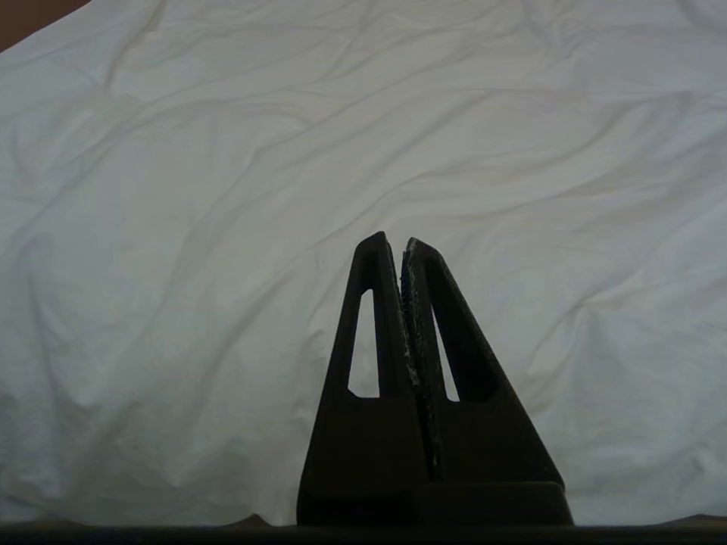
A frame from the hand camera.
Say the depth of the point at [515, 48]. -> roughly 0.718 m
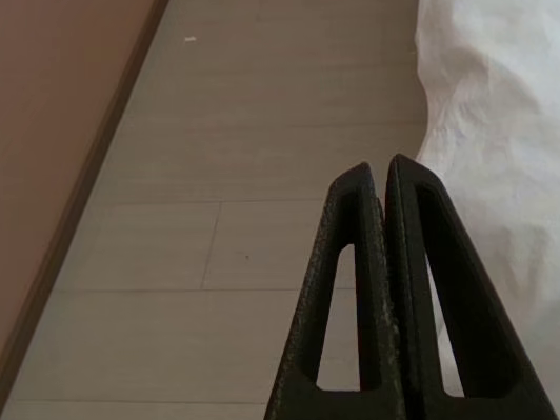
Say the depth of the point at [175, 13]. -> roughly 1.736 m
